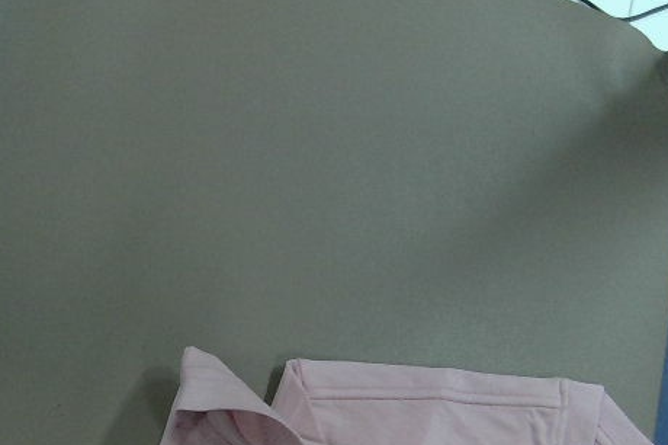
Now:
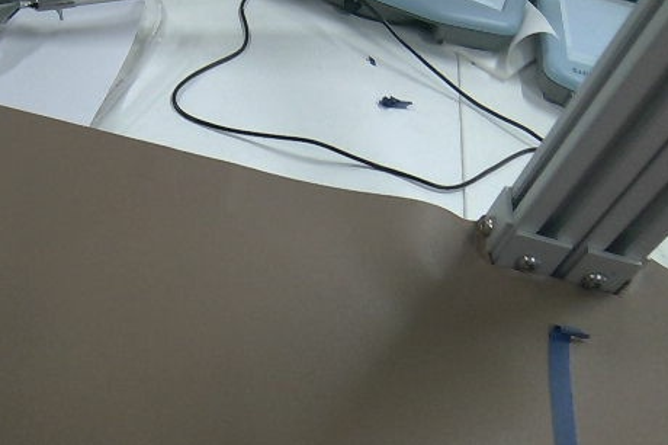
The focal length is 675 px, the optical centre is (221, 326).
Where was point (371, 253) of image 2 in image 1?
[578, 61]
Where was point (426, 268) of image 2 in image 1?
[618, 82]
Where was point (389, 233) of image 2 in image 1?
[595, 47]
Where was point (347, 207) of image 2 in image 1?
[566, 16]
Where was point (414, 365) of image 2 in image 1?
[596, 156]
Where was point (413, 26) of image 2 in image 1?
out of view
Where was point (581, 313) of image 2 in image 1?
out of view
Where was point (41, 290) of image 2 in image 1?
[332, 36]
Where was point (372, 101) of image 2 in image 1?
out of view
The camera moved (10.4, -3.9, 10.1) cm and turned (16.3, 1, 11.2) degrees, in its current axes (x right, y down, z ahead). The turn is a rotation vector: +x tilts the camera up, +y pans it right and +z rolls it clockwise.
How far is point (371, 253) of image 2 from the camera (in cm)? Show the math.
In image 1: (578, 61)
Lens distortion: small
With the camera's turn undone = (578, 61) rotated by (-16.3, -1, -11.2) degrees = (501, 209)
Parallax in x = 501 − 371 = 130 px
Pixels from centre = 501 − 221 = 280 px
Depth = (focal length × move right − pixels from centre × move ahead) ÷ parallax = (675 × 10.4 − 280 × 10.1) ÷ 130 = (7020 − 2828) ÷ 130 = 4192 ÷ 130 = 32.2 cm
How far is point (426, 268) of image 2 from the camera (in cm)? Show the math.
In image 1: (618, 82)
Lens distortion: small
With the camera's turn undone = (618, 82) rotated by (-16.3, -1, -11.2) degrees = (542, 220)
Parallax in x = 542 − 426 = 116 px
Pixels from centre = 542 − 221 = 321 px
Depth = (focal length × move right − pixels from centre × move ahead) ÷ parallax = (675 × 10.4 − 321 × 10.1) ÷ 116 = (7020 − 3242.1) ÷ 116 = 3777.9 ÷ 116 = 32.6 cm
